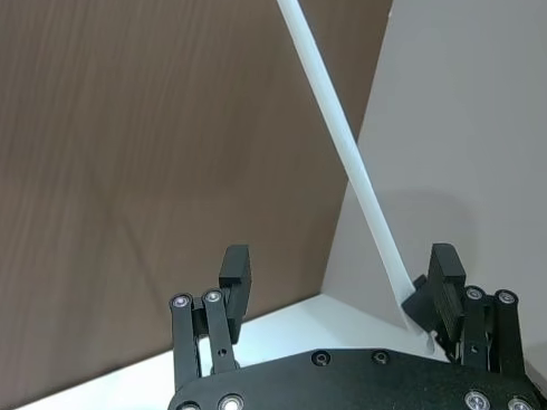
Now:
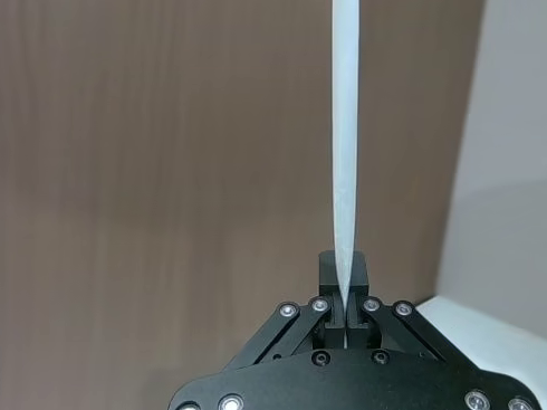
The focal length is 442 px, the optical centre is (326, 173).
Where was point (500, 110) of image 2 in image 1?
[391, 124]
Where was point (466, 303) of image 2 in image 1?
[350, 297]
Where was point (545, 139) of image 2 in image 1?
[426, 152]
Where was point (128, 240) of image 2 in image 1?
[20, 197]
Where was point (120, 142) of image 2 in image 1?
[21, 103]
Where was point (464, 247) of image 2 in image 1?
[353, 246]
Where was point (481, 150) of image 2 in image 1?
[373, 158]
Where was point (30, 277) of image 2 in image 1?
out of view
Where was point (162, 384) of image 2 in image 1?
[41, 343]
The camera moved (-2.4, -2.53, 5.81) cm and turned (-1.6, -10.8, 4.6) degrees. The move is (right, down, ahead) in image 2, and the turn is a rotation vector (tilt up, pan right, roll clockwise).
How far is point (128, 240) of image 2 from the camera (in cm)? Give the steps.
Match in image 1: (20, 197)
Lens distortion: small
Without the rotation = (20, 197) rotated by (1.6, 10.8, -4.6) degrees = (133, 202)
Parallax in y = 202 - 240 = -38 px
Pixels from centre = 202 - 173 = 29 px
Depth = (focal length × move down - pixels from centre × move ahead) / parallax = (442 × (-2.53) - 29 × 5.81) / (-38) = (-1118.26 - 168.49) / (-38) = -1286.75 / (-38) = 33.9 cm
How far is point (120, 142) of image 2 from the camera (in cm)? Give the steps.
Match in image 1: (21, 103)
Lens distortion: small
Without the rotation = (21, 103) rotated by (1.6, 10.8, -4.6) degrees = (126, 117)
Parallax in y = 117 - 142 = -25 px
Pixels from centre = 117 - 173 = -56 px
Depth = (focal length × move down - pixels from centre × move ahead) / parallax = (442 × (-2.53) - (-56) × 5.81) / (-25) = (-1118.26 - (-325.36)) / (-25) = -792.9 / (-25) = 31.7 cm
